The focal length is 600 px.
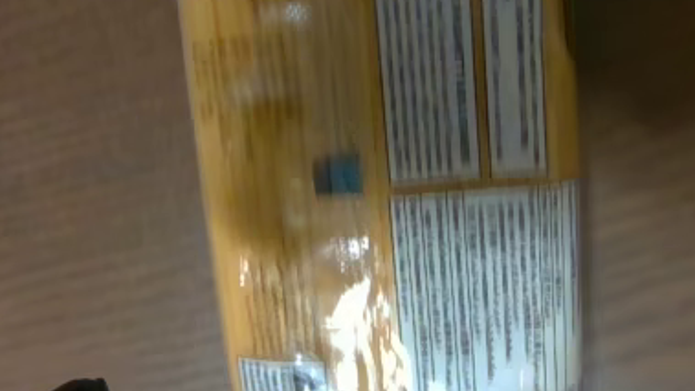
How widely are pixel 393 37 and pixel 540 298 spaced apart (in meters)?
0.063

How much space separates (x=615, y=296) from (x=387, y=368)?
0.206 ft

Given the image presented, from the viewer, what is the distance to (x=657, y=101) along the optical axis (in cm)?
13.6

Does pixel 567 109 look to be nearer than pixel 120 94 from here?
Yes

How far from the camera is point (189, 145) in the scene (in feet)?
0.544

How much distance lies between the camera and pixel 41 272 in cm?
18.5

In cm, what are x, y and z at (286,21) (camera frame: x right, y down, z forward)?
(-1.2, -3.5, 12.2)

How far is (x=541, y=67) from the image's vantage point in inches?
4.56

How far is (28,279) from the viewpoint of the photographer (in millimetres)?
186

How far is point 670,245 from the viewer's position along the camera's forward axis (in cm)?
14.0

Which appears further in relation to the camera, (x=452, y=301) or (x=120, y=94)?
(x=120, y=94)

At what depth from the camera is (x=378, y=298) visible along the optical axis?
0.422 feet

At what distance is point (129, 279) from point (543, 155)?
12.2 cm

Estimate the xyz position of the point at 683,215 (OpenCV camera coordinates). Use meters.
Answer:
(0.083, 0.005, 0.139)

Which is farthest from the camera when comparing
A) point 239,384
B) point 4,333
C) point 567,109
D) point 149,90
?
point 4,333

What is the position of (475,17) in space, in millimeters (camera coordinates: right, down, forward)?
(25, -35, 115)

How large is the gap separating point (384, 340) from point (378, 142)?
0.043m

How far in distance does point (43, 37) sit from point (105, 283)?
69 mm

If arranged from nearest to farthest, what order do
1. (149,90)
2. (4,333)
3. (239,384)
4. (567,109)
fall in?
1. (567,109)
2. (239,384)
3. (149,90)
4. (4,333)

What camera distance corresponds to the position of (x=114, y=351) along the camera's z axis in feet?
0.602

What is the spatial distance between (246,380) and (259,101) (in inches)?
2.56

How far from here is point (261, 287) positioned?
13.7 centimetres
